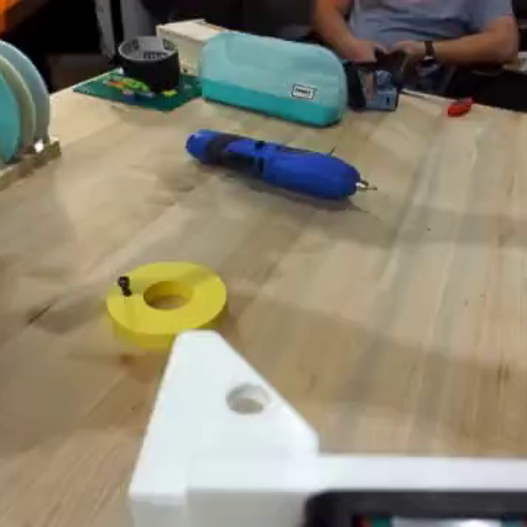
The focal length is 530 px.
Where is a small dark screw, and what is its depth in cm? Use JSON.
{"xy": [123, 287], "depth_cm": 40.1}
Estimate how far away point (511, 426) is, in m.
0.360
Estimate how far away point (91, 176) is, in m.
0.585
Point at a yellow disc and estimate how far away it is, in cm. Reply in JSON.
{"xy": [167, 300], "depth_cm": 42.5}
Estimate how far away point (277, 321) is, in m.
0.421
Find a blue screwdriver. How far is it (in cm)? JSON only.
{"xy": [275, 161], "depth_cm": 58.0}
